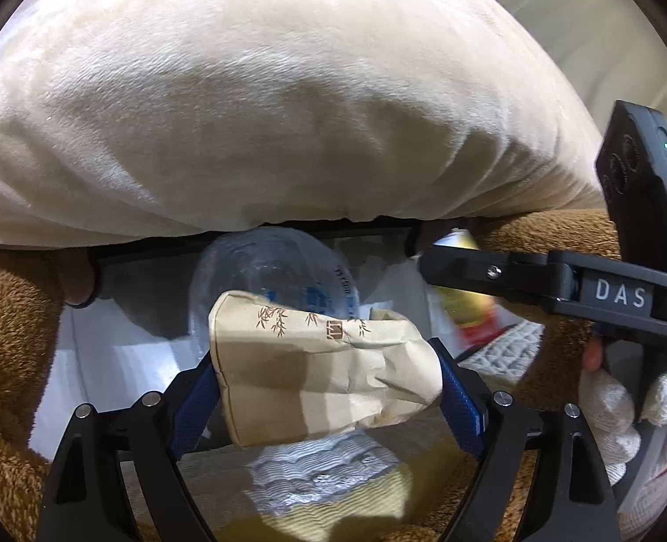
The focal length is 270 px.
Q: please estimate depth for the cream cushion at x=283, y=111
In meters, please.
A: I'd say 0.092 m.
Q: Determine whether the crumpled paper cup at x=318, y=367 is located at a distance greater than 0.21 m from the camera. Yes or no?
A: no
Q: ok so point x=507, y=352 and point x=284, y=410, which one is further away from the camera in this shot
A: Farther: point x=507, y=352
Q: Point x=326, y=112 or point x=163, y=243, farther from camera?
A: The more distant is point x=163, y=243.
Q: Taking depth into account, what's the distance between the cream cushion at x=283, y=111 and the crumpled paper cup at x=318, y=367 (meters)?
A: About 0.096 m apart.
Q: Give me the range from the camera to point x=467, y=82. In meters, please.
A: That's 0.104 m.
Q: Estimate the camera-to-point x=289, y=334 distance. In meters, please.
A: The depth is 0.089 m.
